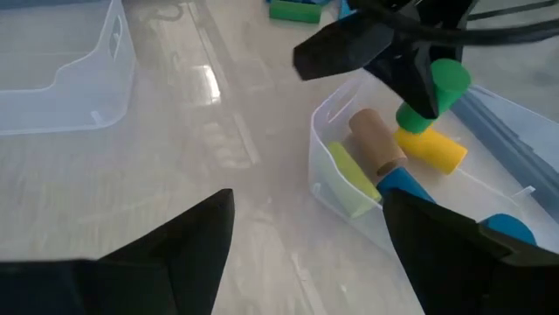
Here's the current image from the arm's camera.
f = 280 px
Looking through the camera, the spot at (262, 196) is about 25 centimetres away.
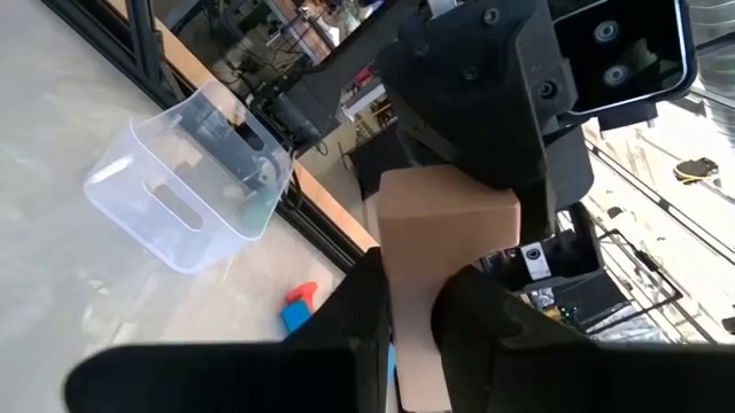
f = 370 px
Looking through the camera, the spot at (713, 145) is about 293 centimetres away.
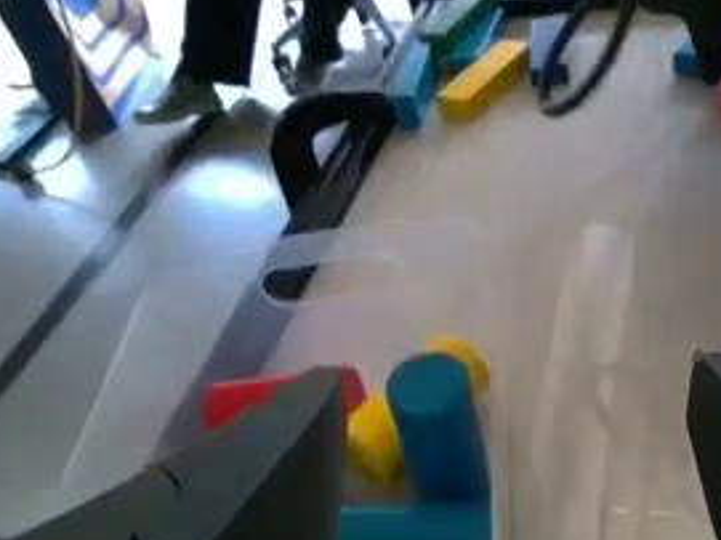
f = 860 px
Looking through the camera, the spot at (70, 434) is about 177 centimetres away.
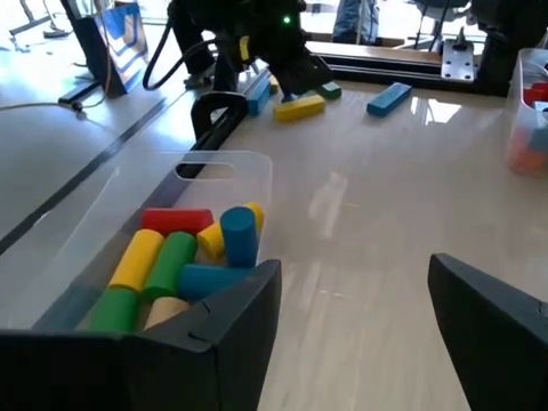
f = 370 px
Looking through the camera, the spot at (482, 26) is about 53 centimetres away.
